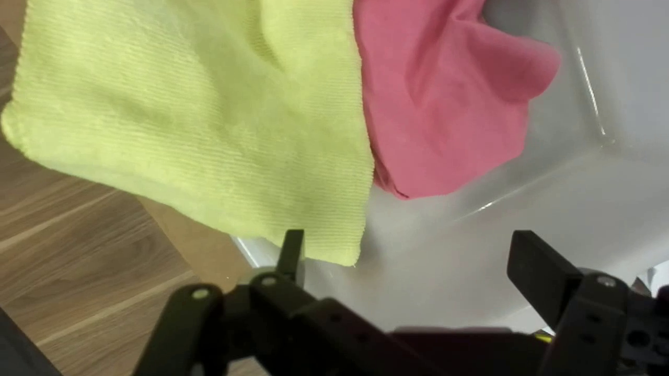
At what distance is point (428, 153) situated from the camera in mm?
223

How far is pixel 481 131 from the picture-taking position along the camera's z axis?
0.23 meters

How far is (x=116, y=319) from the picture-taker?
60.4 centimetres

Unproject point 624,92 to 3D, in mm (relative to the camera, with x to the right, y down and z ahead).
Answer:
(187, -64, 249)

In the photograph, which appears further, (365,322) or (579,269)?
(579,269)

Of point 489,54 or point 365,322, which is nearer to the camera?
point 365,322

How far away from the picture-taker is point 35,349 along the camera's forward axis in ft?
2.04

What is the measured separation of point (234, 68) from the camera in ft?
0.57

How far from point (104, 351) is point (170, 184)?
623mm

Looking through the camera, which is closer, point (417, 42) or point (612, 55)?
point (417, 42)

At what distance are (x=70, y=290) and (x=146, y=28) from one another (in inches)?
23.16

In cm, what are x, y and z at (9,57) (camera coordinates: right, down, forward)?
(-41.0, -16.6, 48.1)

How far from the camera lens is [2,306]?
583 mm

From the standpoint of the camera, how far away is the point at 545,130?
10.94 inches

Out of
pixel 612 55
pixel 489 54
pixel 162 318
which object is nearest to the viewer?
pixel 162 318

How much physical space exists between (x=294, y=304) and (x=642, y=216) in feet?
0.74

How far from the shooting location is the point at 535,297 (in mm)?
139

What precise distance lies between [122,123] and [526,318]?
0.726 feet

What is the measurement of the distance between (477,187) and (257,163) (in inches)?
7.46

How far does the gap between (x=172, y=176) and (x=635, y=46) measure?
10.41 inches

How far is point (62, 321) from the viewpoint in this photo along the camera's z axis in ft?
1.96

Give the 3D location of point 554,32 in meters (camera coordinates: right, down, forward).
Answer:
(0.145, -0.105, 0.255)

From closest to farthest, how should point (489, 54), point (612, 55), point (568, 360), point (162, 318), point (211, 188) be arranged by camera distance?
point (568, 360) → point (162, 318) → point (211, 188) → point (489, 54) → point (612, 55)
